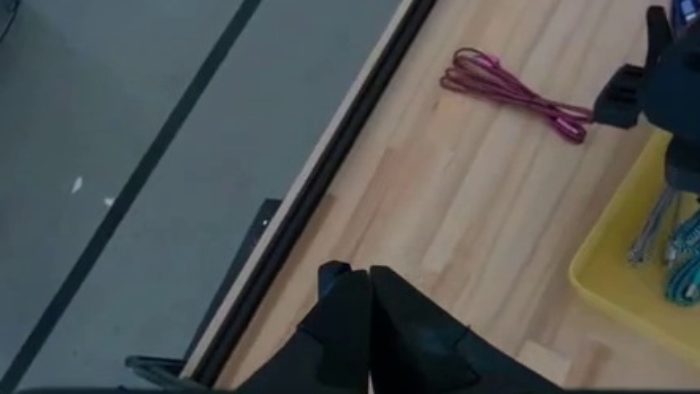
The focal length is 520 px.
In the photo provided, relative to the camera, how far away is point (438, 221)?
1.757 feet

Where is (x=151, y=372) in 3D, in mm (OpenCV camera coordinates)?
(-203, 180, 512)

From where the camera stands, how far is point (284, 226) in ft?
1.861

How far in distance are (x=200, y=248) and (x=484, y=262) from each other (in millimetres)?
1205

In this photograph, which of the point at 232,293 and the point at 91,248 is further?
the point at 91,248

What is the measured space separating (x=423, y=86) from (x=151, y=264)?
49.64 inches

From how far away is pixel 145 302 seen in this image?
1.545m

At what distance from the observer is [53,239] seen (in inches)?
67.85

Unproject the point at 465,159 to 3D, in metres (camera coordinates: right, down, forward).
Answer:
(0.122, -0.039, 0.551)

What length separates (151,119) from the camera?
5.864 feet

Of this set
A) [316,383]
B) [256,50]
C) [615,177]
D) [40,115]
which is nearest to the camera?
[316,383]

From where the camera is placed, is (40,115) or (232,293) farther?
(40,115)

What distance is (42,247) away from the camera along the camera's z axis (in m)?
1.725

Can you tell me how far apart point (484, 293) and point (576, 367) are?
0.100 metres

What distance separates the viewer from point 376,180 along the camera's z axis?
569 mm

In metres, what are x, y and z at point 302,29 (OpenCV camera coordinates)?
(-0.162, -0.566, 1.741)

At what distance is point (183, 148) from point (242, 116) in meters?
0.229

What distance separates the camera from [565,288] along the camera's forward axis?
48.2cm

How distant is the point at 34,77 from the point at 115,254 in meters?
0.948

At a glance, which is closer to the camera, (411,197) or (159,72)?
(411,197)

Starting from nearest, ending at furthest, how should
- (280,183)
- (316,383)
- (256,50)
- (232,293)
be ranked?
1. (316,383)
2. (232,293)
3. (280,183)
4. (256,50)

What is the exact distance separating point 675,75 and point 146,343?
60.41 inches

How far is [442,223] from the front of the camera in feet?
1.751
